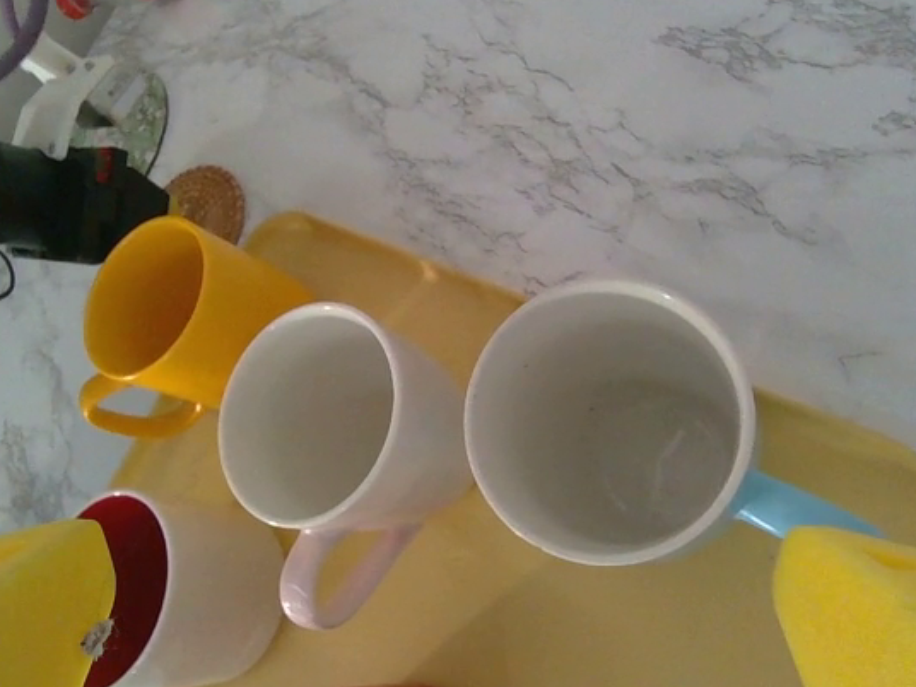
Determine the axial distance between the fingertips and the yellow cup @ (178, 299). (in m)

0.253 metres

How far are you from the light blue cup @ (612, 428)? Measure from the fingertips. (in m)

0.202 metres

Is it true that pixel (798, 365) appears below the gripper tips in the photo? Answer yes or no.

No

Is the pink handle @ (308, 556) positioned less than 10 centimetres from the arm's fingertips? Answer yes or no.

No

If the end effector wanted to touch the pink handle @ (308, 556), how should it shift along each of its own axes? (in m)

Left by 0.048 metres, then down by 0.109 metres, then forward by 0.106 metres

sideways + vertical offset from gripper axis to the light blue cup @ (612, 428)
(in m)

Right by 0.070 metres, then down by 0.095 metres

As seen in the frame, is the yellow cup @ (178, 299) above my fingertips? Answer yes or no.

Yes

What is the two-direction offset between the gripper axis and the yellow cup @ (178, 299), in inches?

Left by 5.6 inches, then down by 3.1 inches

